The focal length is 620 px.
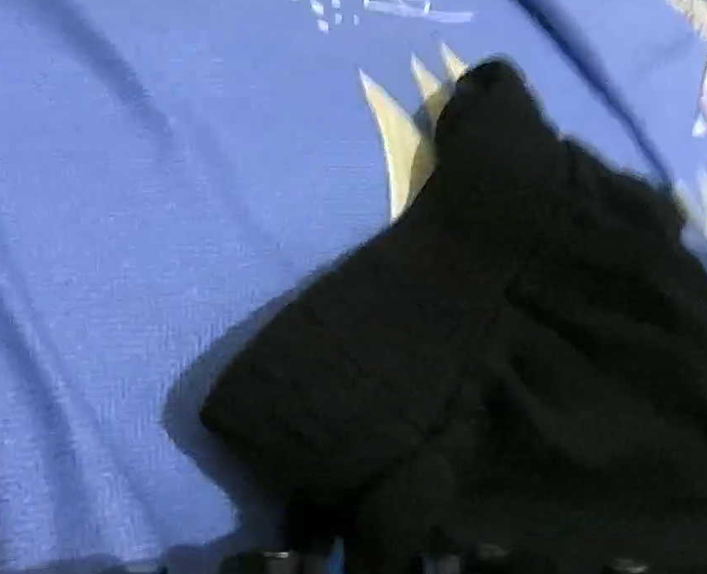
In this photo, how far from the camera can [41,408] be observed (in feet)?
0.40

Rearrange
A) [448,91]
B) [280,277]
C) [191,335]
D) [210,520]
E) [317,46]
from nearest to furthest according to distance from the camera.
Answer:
[210,520]
[191,335]
[280,277]
[317,46]
[448,91]

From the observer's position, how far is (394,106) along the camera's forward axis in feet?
0.78

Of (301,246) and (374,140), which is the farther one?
(374,140)

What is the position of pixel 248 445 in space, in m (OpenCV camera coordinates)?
(-0.024, 0.036, 0.139)

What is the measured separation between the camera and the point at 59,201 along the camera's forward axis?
0.15 meters

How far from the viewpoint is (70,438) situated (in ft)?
0.40

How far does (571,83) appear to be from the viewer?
37.4 cm

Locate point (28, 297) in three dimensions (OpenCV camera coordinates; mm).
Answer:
(-77, 0, 132)

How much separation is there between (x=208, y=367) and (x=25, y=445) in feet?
0.17

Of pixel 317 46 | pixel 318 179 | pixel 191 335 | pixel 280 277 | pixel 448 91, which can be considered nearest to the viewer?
pixel 191 335

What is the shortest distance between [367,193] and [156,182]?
0.07 m

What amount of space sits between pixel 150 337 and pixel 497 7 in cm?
32.1

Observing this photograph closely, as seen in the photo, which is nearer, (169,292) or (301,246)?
(169,292)

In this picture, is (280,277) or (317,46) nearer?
(280,277)

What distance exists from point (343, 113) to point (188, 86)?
59 millimetres

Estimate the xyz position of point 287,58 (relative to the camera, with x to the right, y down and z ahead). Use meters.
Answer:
(-0.025, -0.085, 0.219)

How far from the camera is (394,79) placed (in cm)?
24.8

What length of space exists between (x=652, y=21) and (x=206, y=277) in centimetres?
43.9

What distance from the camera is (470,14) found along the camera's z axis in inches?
13.07

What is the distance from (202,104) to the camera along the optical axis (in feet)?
0.62

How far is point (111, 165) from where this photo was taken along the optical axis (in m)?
0.16
